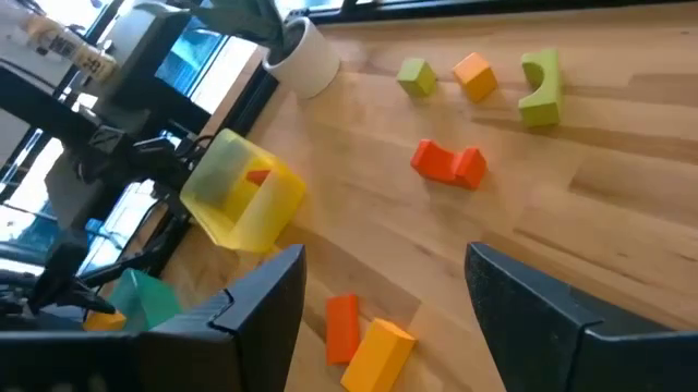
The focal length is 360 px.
In a horizontally flipped copy of this photo, is the orange cube seen at (473, 74) to the left or right of the orange block seen at (343, 305)?
Left.
When the orange block seen at (343, 305) is pulled away from the light green block seen at (541, 105), which side of the orange block seen at (343, 305) goes last, right or left?
Right.
